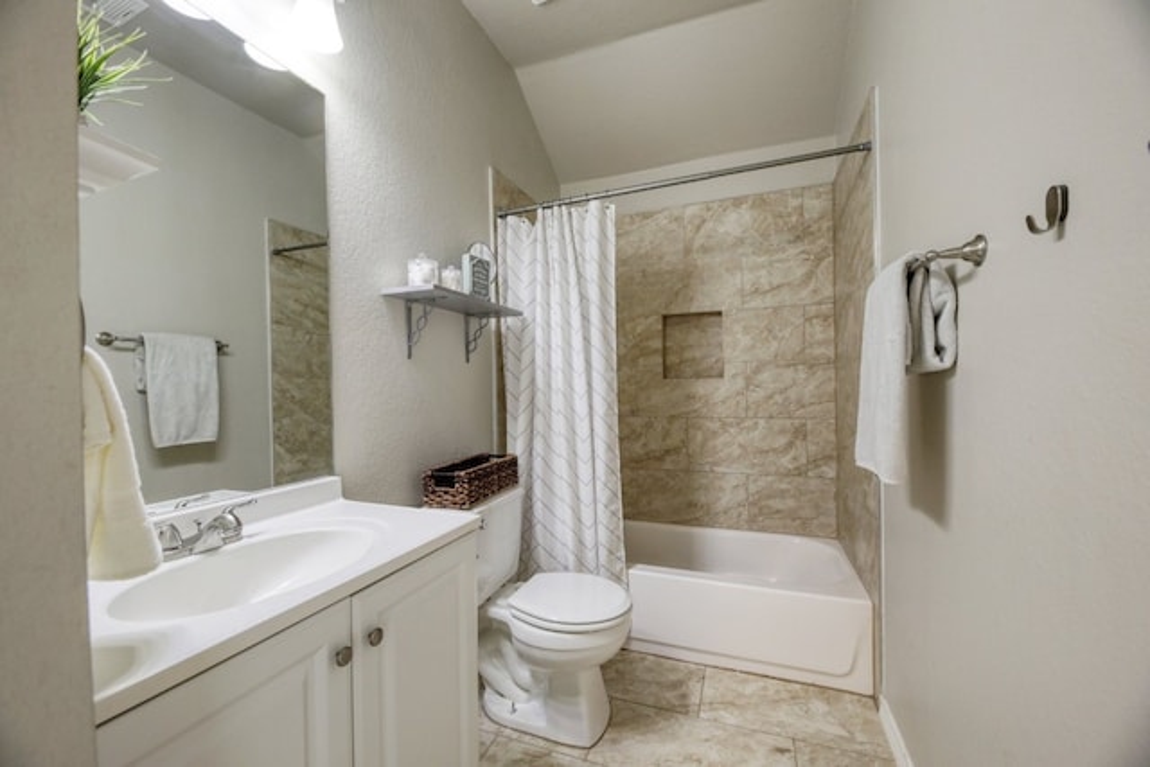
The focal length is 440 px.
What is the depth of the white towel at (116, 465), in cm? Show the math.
Edge pixels: (92, 349), (101, 581)
Actual size ≈ 27.5 cm
Size in pixels = √((101 - 92)² + (581 - 349)²) = 232 px
Distance from the camera = focal length · actual size / size in pixels = 440 · 27.5 / 232 = 52.2 cm
